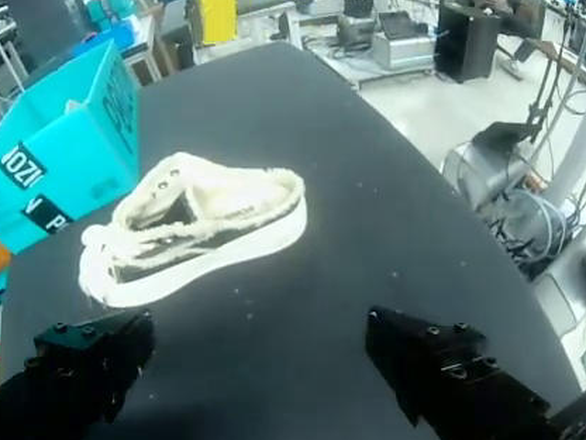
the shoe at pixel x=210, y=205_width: 0.12 meters.
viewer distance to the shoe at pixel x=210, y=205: 0.32 meters.
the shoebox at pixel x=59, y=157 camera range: 0.33 meters.
